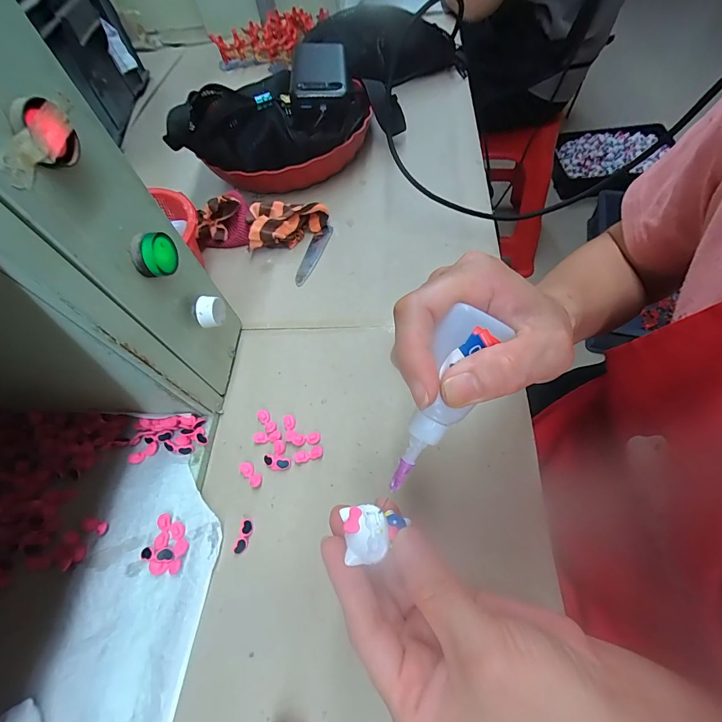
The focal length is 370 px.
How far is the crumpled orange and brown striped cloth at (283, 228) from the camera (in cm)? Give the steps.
Endpoints: (249, 226), (328, 224)
Actual size ~ 9.4 cm
Size in the image = sqrt((328 - 249)**2 + (226 - 224)**2) = 79 px
Distance from the camera = focal length * actual size / size in the image = 370 * 9.4 / 79 = 44.0 cm
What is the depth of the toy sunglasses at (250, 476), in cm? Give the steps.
Endpoints: (242, 462), (260, 486)
Actual size ~ 2.5 cm
Size in the image = sqrt((260 - 242)**2 + (486 - 462)**2) = 30 px
Distance from the camera = focal length * actual size / size in the image = 370 * 2.5 / 30 = 30.8 cm
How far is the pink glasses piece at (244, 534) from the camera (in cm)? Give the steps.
Endpoints: (249, 519), (238, 554)
Actual size ~ 2.9 cm
Size in the image = sqrt((249 - 238)**2 + (554 - 519)**2) = 37 px
Distance from the camera = focal length * actual size / size in the image = 370 * 2.9 / 37 = 29.0 cm
